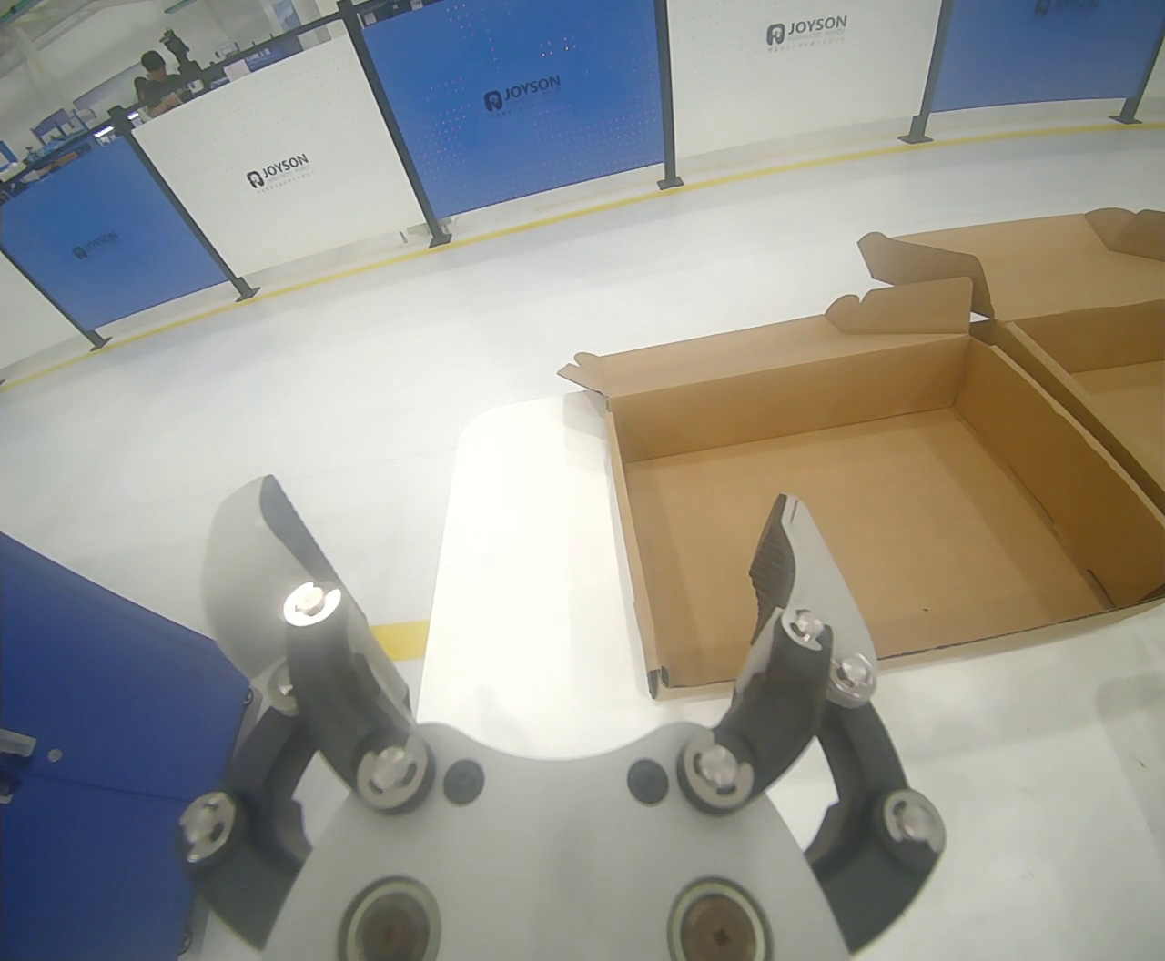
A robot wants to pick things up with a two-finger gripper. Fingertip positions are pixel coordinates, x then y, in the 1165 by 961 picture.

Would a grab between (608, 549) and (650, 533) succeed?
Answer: Yes

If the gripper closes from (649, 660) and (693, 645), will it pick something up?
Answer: No

